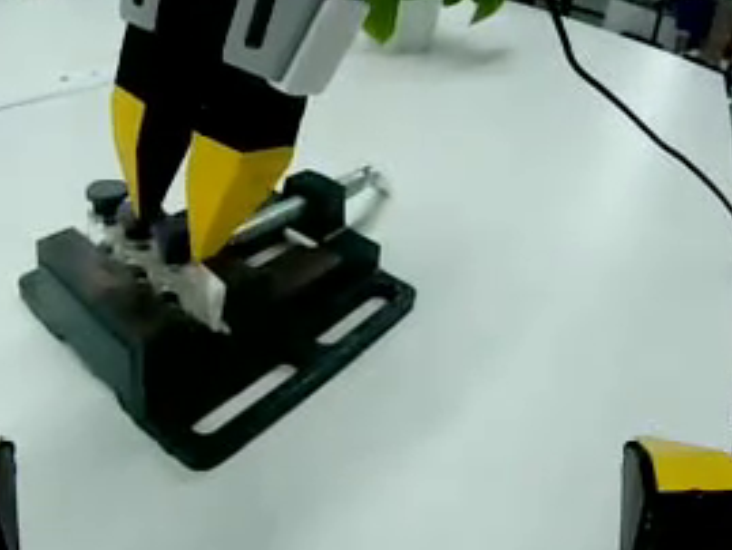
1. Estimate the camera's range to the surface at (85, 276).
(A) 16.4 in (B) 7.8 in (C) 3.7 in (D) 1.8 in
(B)
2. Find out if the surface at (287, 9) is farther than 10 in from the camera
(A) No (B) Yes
(A)
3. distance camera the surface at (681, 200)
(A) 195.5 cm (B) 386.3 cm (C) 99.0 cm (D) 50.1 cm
(D)
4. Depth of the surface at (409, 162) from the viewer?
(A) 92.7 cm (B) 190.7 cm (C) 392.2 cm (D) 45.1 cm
(D)
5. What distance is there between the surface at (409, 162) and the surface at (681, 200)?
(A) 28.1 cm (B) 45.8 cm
(A)
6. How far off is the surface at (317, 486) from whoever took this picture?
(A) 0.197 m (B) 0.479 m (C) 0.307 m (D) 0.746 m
(A)
